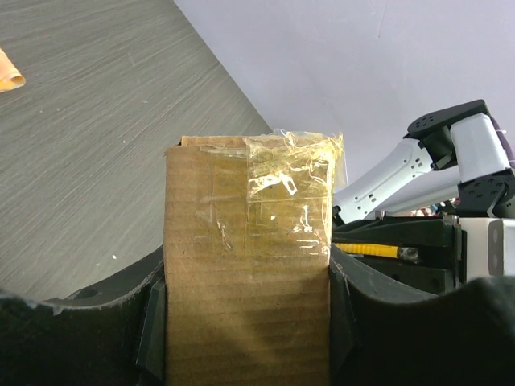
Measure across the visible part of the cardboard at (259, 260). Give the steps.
Actual size: about 4.9 cm
Opposite edges: (165, 259), (329, 262)
Size in pixels = sqrt((329 - 165)^2 + (262 - 259)^2) = 164 px
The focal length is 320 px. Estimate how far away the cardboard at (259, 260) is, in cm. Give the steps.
Depth = focal length * actual size / size in pixels = 320 * 4.9 / 164 = 9.6 cm
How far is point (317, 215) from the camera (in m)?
0.099
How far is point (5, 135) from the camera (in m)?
0.352
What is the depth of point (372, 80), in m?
0.704
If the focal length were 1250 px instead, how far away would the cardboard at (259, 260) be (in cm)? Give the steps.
Depth = focal length * actual size / size in pixels = 1250 * 4.9 / 164 = 37.3 cm
